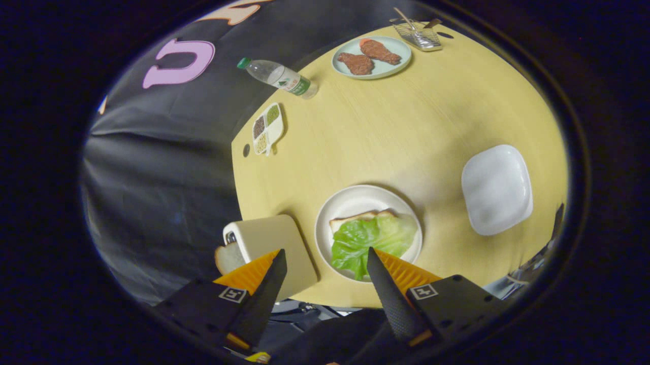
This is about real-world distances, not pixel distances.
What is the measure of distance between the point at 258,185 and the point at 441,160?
20.14 inches

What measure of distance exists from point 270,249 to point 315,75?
542mm

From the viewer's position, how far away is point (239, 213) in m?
0.785

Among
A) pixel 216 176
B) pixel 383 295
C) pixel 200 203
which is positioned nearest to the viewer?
pixel 383 295

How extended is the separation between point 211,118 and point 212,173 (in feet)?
1.049

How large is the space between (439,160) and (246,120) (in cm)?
81.7

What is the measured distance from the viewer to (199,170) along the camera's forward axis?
64.5 cm

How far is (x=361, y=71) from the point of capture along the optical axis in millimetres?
282

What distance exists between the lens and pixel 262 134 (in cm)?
48.5

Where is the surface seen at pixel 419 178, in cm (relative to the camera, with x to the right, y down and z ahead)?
(15.4, -2.1, 25.4)

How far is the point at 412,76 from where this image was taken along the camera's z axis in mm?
239

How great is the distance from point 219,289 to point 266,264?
0.051 m

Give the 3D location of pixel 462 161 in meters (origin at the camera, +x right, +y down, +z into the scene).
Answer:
(0.223, -0.053, 0.209)

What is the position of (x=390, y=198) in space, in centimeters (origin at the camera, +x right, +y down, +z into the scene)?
(10.5, 1.8, 27.1)

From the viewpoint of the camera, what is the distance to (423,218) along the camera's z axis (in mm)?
248

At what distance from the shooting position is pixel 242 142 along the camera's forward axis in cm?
61.2

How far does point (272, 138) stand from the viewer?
450mm

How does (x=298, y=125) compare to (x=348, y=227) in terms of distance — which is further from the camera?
(x=298, y=125)

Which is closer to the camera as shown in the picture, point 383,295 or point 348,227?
point 383,295

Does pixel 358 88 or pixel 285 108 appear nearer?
pixel 358 88

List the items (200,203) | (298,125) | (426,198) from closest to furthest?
(426,198) < (298,125) < (200,203)

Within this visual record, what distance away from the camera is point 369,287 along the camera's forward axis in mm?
297

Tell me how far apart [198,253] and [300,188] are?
67.0 cm
